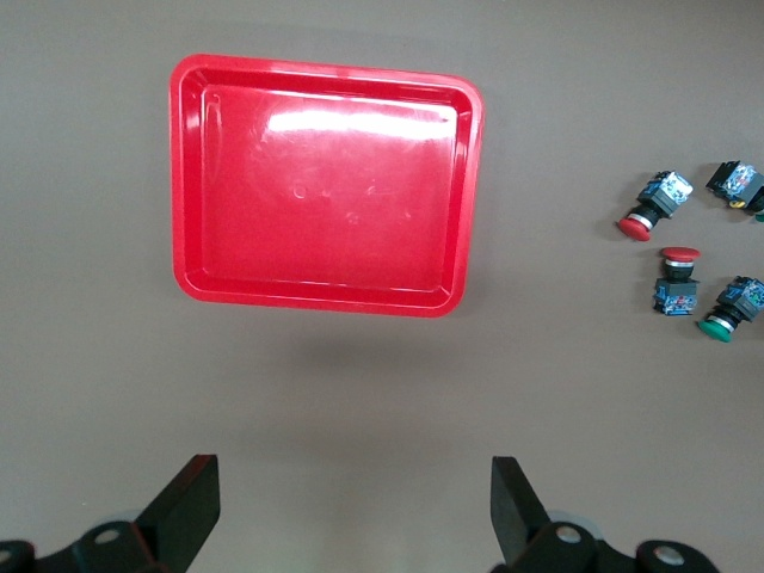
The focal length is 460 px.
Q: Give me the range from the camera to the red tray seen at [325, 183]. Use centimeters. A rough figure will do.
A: 53
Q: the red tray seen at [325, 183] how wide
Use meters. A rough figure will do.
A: 0.33
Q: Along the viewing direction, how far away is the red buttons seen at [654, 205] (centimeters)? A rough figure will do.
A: 52
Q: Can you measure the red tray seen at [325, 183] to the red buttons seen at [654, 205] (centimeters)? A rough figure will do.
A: 37
